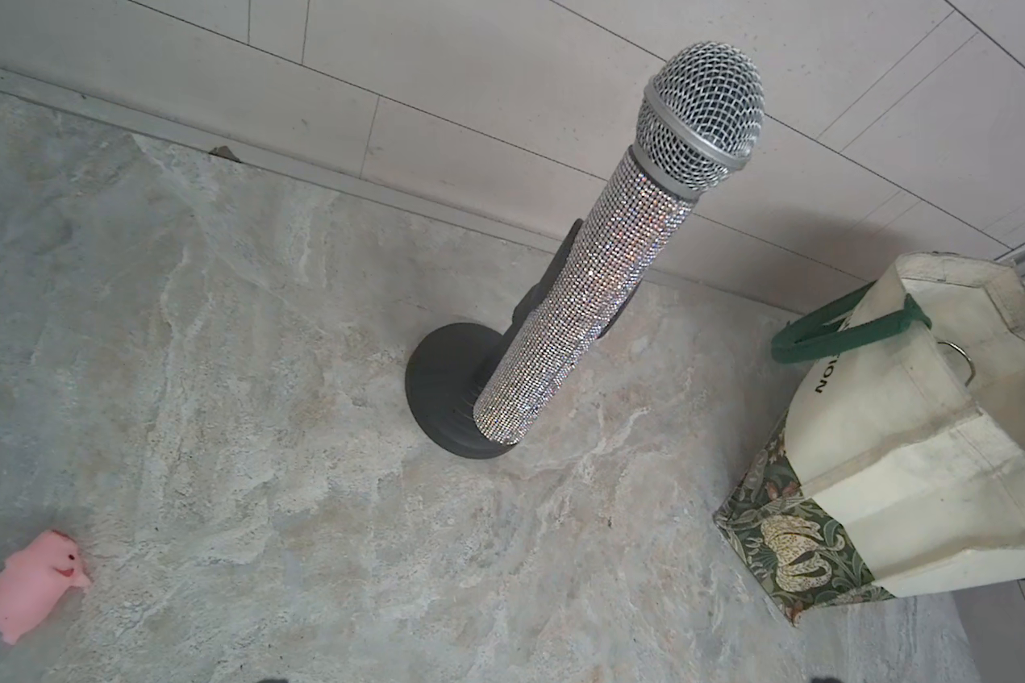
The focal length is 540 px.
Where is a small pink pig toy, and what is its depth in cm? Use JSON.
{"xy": [35, 585], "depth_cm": 26.7}
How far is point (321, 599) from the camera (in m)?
0.34
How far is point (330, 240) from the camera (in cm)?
44.6
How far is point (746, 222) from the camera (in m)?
0.61
